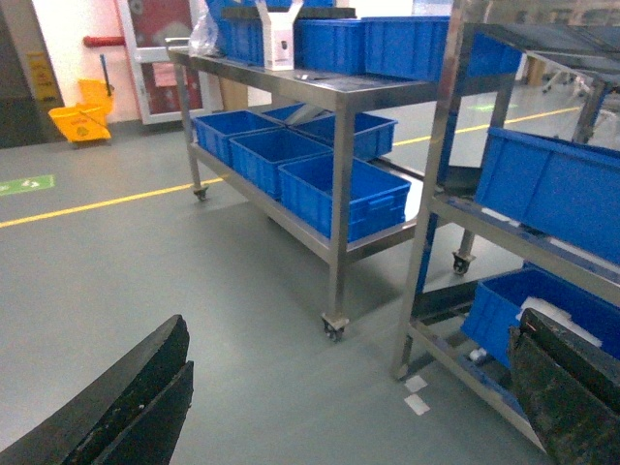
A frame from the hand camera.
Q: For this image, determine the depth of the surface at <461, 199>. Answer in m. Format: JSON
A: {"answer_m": 0.987}
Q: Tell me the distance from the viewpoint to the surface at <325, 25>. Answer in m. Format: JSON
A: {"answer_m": 1.432}
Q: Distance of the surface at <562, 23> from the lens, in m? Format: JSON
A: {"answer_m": 0.654}
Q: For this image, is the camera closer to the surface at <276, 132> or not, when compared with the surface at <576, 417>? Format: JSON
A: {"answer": false}
